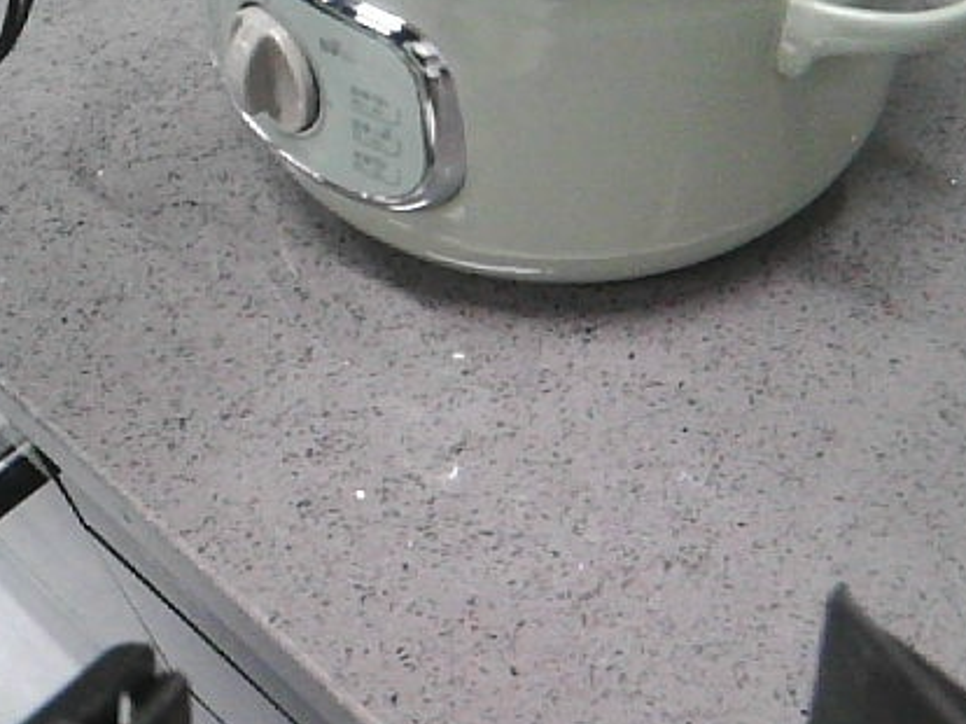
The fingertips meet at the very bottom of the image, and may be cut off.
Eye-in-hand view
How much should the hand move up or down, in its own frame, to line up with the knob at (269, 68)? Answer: 4.3 cm up
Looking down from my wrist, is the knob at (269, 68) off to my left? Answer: yes
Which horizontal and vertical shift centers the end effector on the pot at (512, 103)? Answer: 0.7 cm right / 3.6 cm up
